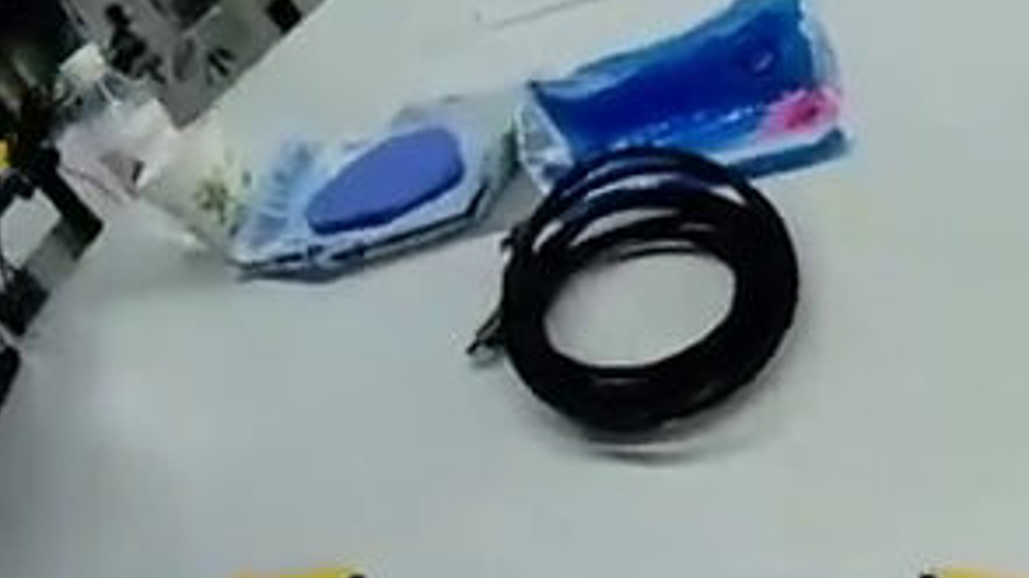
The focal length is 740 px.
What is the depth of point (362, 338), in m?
0.310
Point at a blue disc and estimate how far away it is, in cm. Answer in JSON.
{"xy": [404, 169], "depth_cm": 38.7}
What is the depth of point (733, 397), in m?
0.209
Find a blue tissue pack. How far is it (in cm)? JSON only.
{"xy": [740, 89], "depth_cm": 30.3}
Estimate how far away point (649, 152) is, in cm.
27.4
